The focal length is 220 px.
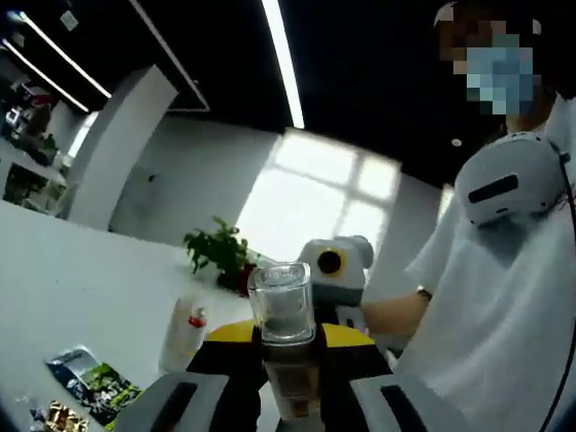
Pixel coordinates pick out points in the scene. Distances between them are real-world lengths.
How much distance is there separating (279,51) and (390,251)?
8.050 feet

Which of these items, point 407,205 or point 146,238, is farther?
point 146,238

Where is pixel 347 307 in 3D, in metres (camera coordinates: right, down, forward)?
(0.059, 0.091, 0.198)

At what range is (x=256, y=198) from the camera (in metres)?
2.87

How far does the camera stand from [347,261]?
204 mm

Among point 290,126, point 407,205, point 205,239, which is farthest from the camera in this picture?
point 290,126

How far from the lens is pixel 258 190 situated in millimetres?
2895

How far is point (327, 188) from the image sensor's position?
2.79 m

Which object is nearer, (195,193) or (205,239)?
(205,239)

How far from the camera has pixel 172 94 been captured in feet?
8.48

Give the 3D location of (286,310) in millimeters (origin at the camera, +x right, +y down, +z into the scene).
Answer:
(0, 40, 86)

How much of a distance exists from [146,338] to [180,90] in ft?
12.22

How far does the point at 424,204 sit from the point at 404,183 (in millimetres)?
398

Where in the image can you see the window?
[316, 190]

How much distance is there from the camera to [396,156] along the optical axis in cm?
277.6

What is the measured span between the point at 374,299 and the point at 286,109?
282.2 cm

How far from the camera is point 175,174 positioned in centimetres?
304.5

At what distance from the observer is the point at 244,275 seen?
1189 millimetres
